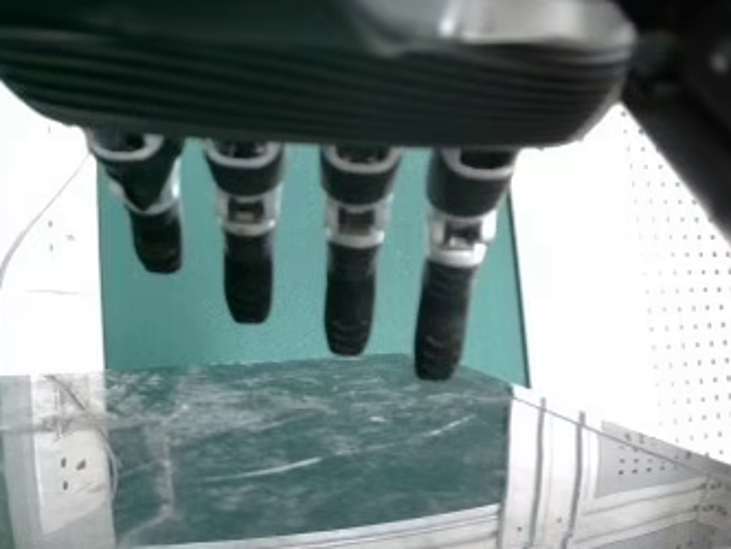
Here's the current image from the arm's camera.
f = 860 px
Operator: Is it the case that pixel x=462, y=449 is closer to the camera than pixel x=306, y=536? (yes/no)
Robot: no
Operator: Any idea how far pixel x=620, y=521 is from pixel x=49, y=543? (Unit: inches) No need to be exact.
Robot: around 4 inches
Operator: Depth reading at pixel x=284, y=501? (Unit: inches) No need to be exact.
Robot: around 7 inches
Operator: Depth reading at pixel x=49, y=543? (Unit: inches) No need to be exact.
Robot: around 6 inches
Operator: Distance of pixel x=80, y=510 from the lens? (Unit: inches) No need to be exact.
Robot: around 7 inches
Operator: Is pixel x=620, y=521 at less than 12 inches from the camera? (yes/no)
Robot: yes
